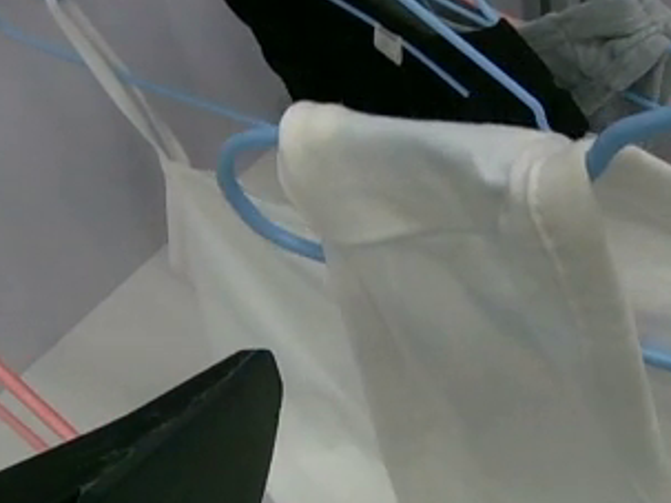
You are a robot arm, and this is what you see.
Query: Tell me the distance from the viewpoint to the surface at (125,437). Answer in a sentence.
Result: The surface at (125,437) sits 4.3 in from the camera.
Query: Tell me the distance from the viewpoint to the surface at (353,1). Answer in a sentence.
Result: The surface at (353,1) sits 18.8 in from the camera.
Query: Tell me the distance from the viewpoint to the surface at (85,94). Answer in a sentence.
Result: The surface at (85,94) sits 27.9 in from the camera.
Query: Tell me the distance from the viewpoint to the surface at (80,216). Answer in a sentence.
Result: The surface at (80,216) sits 29.7 in from the camera.
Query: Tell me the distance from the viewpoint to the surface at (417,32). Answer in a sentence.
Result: The surface at (417,32) sits 17.5 in from the camera.
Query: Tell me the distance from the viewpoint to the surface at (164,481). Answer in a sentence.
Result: The surface at (164,481) sits 4.3 in from the camera.
